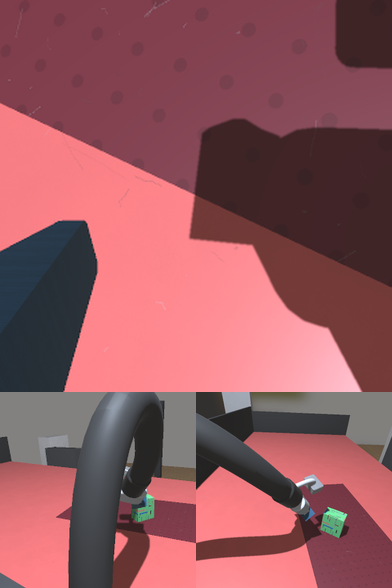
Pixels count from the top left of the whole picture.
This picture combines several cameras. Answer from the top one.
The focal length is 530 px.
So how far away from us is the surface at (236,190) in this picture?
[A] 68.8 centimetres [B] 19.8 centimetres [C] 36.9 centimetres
B

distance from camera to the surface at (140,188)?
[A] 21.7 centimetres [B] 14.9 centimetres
A

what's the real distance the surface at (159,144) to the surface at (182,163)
1.3 centimetres

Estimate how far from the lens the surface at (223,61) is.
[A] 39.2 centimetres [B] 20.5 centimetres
B

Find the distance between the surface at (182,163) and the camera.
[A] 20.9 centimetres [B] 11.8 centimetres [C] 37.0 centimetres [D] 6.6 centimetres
A

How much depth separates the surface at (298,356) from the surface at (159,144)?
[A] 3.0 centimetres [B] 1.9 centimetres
A

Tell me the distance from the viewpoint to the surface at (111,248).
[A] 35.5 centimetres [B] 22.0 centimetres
B

